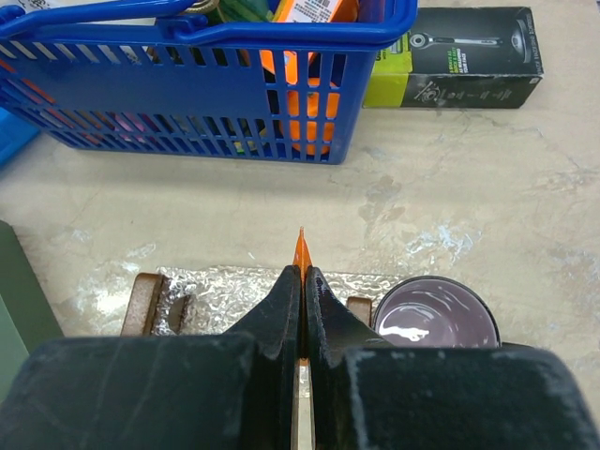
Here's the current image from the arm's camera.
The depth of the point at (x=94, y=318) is 371 mm.
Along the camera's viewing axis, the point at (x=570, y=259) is 362 mm out.
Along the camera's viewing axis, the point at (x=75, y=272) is 388 mm out.
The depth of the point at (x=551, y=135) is 408 mm.
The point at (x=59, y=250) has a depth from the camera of 397 mm.
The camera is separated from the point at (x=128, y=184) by 418 mm.
